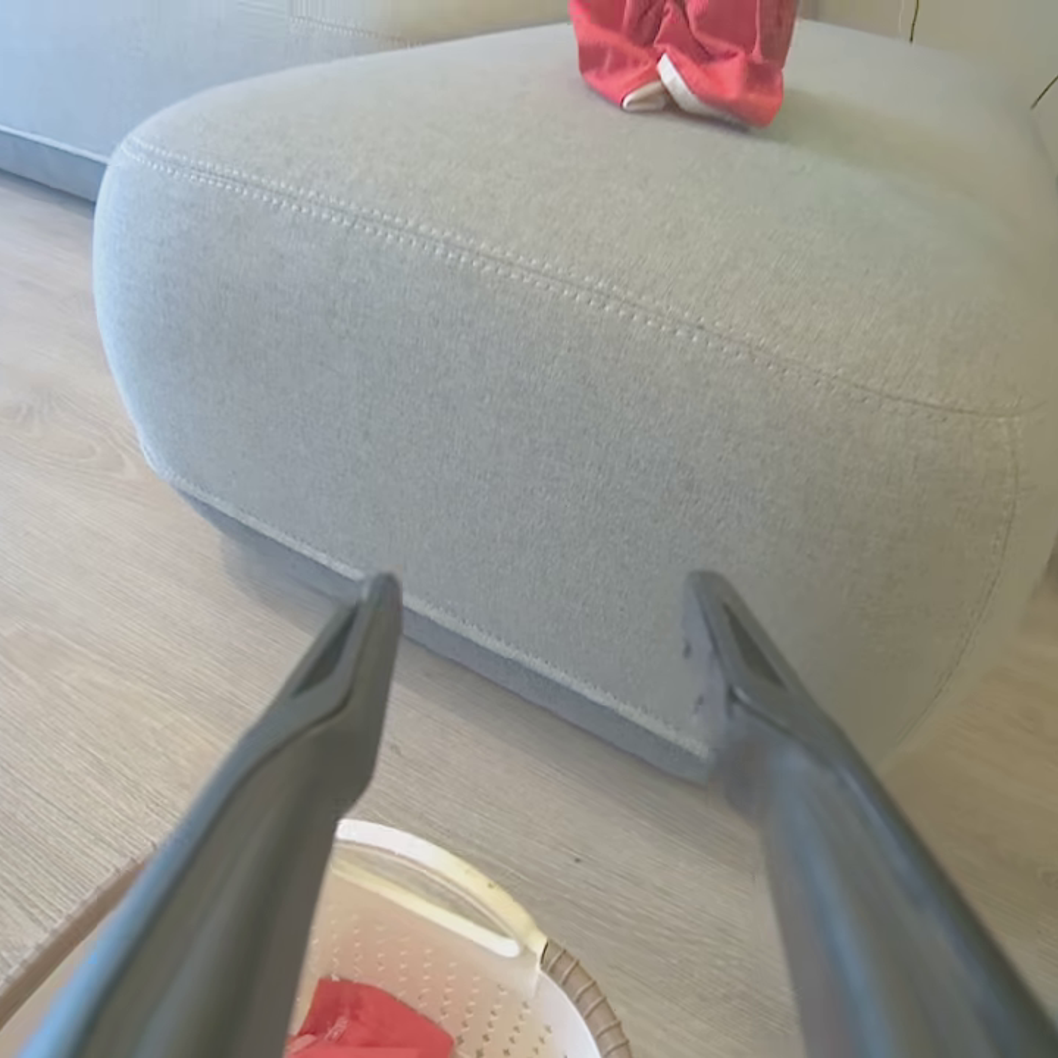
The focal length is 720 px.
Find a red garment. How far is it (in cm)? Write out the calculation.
Pixel: (694, 46)
Opposite edges: (579, 63), (783, 63)
Size in the image = 783 - 579 = 204 px
Real size: about 11.5 cm
Distance from the camera = focal length * real size / size in the image = 720 * 11.5 / 204 = 40.6 cm
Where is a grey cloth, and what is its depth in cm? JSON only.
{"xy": [550, 347], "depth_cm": 31.7}
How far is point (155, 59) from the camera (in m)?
0.824
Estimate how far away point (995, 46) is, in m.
1.239
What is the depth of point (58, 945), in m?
0.259
